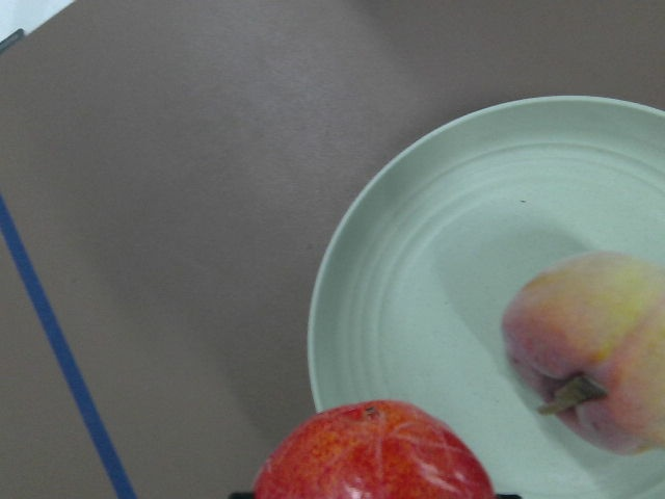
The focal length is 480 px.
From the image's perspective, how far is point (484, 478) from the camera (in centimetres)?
15.7

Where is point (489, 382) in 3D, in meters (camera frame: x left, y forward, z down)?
(-0.078, 0.237, 0.066)

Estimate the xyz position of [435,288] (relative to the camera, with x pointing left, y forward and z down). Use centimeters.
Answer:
(-5.3, 24.8, 2.1)

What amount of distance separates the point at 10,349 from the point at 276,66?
236mm

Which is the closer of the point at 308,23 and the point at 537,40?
the point at 537,40

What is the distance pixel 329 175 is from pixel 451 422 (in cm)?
14.6

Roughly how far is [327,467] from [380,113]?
0.640 ft

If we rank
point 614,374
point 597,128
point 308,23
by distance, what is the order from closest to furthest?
point 614,374 → point 597,128 → point 308,23

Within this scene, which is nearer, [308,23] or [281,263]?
[281,263]

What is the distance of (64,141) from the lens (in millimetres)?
307

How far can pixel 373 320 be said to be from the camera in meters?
0.243

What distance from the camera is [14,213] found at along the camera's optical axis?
1.000ft

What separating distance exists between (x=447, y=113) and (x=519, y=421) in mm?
165

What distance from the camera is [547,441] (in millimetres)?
229

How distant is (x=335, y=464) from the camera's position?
0.146 m

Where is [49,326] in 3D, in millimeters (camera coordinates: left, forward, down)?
(171, 288, 48)

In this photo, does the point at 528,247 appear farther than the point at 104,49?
No

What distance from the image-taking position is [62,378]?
0.924 feet

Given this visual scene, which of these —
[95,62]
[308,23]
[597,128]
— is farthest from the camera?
[95,62]

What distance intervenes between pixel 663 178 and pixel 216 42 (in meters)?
0.261

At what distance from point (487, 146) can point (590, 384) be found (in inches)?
4.95

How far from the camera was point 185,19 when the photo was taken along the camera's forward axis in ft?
1.004

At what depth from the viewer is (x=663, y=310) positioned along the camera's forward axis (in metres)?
0.164
